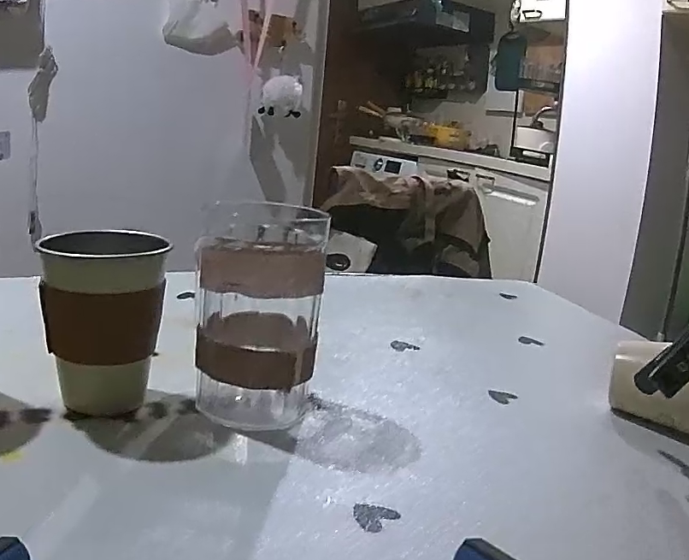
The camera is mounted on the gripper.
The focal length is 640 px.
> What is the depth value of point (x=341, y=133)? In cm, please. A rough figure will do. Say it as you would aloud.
three hundred seventy-one centimetres
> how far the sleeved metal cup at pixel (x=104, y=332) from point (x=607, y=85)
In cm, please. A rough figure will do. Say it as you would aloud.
two hundred centimetres
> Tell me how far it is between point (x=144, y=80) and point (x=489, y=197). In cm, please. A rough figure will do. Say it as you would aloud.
one hundred sixty-two centimetres
